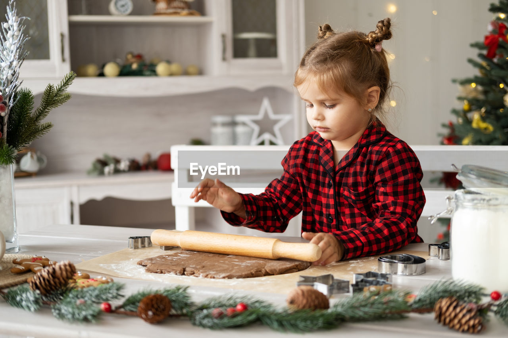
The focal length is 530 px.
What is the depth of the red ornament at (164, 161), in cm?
285.5
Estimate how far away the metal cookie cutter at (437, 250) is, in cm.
93.9
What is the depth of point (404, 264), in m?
0.830
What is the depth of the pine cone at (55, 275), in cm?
71.5
